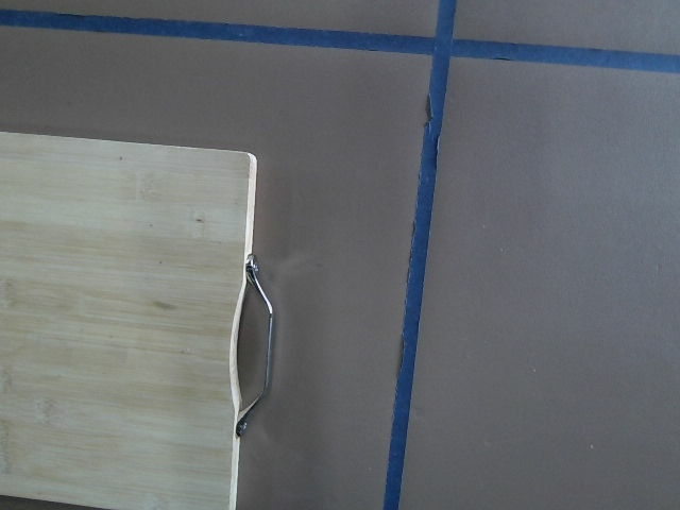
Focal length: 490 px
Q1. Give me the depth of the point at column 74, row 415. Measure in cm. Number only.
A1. 32.2

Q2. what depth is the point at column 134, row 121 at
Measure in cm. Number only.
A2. 31.6

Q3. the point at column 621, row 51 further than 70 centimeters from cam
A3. no

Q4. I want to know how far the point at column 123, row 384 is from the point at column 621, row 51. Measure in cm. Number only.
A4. 37.1

